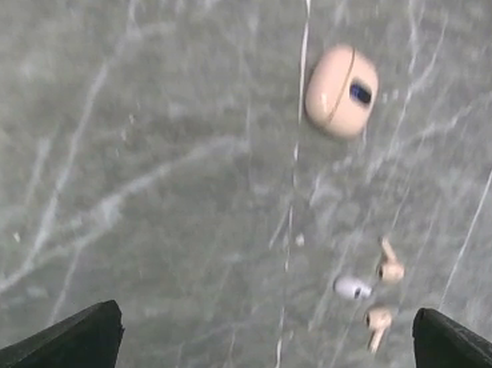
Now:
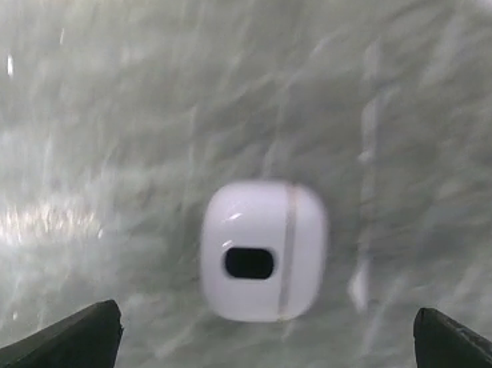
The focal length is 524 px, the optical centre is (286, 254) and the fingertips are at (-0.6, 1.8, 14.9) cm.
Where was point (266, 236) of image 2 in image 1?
out of view
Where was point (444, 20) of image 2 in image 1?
[319, 296]
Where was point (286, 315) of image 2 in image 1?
out of view
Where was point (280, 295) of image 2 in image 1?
out of view
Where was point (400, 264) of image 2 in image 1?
out of view
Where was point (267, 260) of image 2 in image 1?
out of view
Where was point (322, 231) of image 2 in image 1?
out of view
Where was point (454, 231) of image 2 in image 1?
out of view
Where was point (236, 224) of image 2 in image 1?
out of view
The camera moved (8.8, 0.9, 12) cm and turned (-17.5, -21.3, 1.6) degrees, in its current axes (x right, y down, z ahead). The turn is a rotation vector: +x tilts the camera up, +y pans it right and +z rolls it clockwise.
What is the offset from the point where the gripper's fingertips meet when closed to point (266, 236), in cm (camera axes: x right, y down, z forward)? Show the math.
Match in image 1: out of view, so can't triangulate
Depth by eye ≈ 18.2 cm
Right of the camera = (x - centre x) × depth / focal length = (266 - 286) × 18.2 / 524 = -0.7 cm
Down from the camera = (y - centre y) × depth / focal length = (236 - 254) × 18.2 / 524 = -0.6 cm
Offset = (right, down, depth) - fingertips = (-0.7, -0.6, 18.2) - (-0.6, 1.8, 14.9) = (-0.1, -2.4, 3.3) cm
Would closing now pinch that exact spot? no
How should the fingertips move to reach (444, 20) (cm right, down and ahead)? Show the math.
Match in image 1: (319, 296)
Lens distortion: small
With the camera's turn undone = (319, 296) rotated by (17.5, 21.3, -1.6) degrees = (533, 124)
Disparity in y = 124 - 20 = 104 px
Pixels from centre = 124 - 254 = -130 px
Depth = (focal length × move down - pixels from centre × move ahead) / disparity = (524 × 0.9 - (-130) × 12) / 104 = (471.6 - (-1560)) / 104 = 2031.6 / 104 = 19.5 cm
Right of the camera ≈ 6.0 cm
Down from the camera ≈ -8.8 cm
Offset = (right, down, depth) - fingertips = (6.0, -8.8, 19.5) - (-0.6, 1.8, 14.9) = (6.6, -10.6, 4.6) cm
Would closing now pinch that exact spot? no
